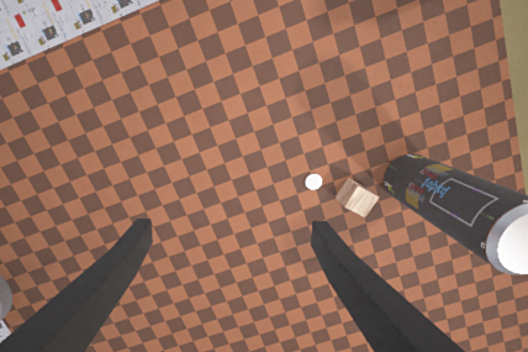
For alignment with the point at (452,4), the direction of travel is right.
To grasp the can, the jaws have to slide right.
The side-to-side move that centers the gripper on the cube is 12.9 cm right.
